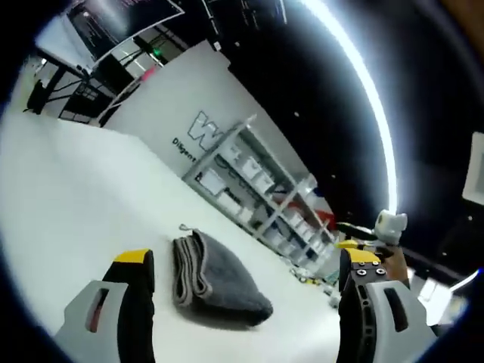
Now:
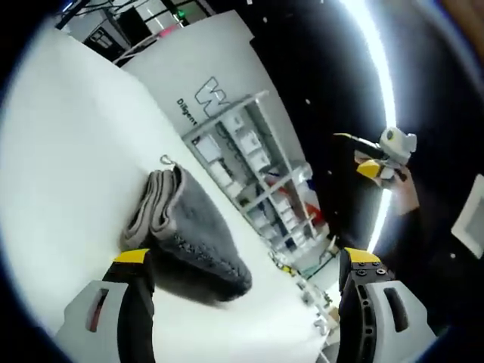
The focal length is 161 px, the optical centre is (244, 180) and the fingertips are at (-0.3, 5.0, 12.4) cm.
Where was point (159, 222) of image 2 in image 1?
[199, 287]
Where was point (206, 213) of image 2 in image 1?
[230, 268]
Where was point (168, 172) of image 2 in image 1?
[189, 238]
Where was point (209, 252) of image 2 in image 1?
[238, 298]
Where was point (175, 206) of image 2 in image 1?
[206, 271]
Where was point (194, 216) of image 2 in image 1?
[221, 274]
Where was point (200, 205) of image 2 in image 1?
[223, 263]
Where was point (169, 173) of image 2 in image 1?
[191, 239]
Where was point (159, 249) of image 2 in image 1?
[202, 303]
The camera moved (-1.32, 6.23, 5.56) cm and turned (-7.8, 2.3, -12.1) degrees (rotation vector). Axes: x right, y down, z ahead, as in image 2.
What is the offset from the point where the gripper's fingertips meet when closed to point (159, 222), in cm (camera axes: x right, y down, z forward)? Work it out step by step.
In image 1: (199, 287)
Lens distortion: too large to triangulate
Depth by eye ~ 13.5 cm
Right of the camera ~ -8.2 cm
Down from the camera ~ 4.1 cm
Offset = (right, down, depth) - fingertips = (-8.2, 4.1, 13.5) - (-0.3, 5.0, 12.4) = (-7.9, -0.9, 1.1) cm
Between the fingers? no
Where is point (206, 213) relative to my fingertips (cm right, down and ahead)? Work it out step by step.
In image 1: (230, 268)
Lens distortion: too large to triangulate
Depth by eye ~ 20.9 cm
Right of the camera ~ -5.1 cm
Down from the camera ~ 4.5 cm
Offset = (right, down, depth) - fingertips = (-5.1, 4.5, 20.9) - (-0.3, 5.0, 12.4) = (-4.8, -0.5, 8.5) cm
Between the fingers? no
